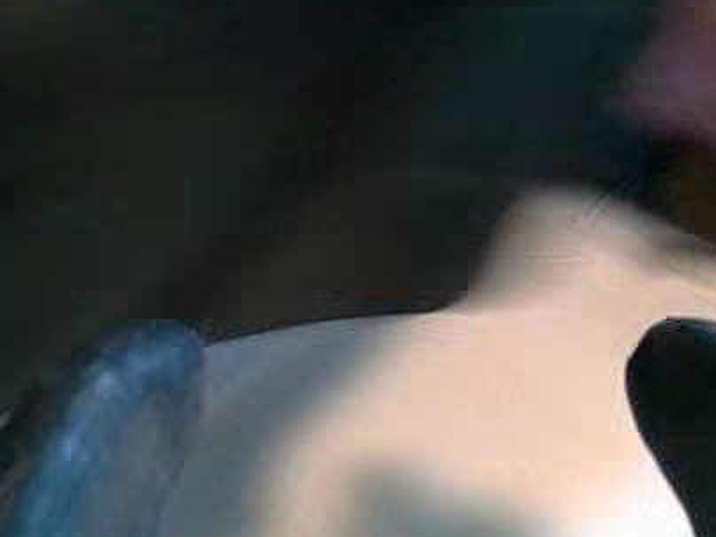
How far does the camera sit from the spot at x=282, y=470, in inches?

31.8 in

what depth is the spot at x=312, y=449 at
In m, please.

0.819 m

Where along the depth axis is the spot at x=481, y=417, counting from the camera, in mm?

819 mm

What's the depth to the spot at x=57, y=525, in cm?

6.0 cm

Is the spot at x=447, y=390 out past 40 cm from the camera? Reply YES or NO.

YES

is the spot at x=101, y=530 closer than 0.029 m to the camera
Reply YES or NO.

NO

